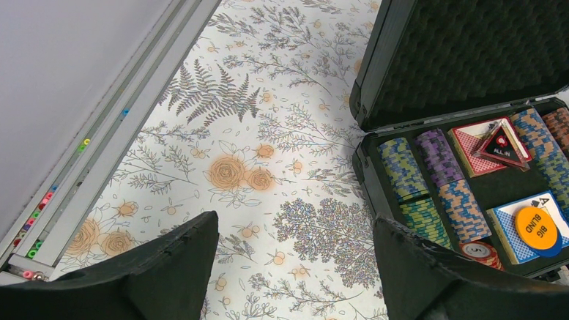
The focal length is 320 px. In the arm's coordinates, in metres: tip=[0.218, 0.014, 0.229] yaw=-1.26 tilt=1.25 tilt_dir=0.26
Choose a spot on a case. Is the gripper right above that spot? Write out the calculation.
Case: at (470, 60)
Going straight down, the gripper lands at: (262, 266)
Error right in the image: about 0.217 m
Error up in the image: about 0.218 m
Image right, in the arm's axes = (cos(yaw), sin(yaw)) = (cos(-1.26), sin(-1.26)) = (0.306, -0.952)
Image up, in the arm's axes = (-sin(yaw), cos(yaw)) = (0.952, 0.306)
Move = error right * image right + error up * image up = 0.217 * (0.306, -0.952) + 0.218 * (0.952, 0.306) = (0.274, -0.140) m
Target = tip + move = (0.218, 0.014) + (0.274, -0.140) = (0.492, -0.126) m
Length of the move = sqrt(0.274^2 + (-0.140)^2) = 0.308 m
Lined up (within 0.02 m)? 0.308 >= 0.02, so no
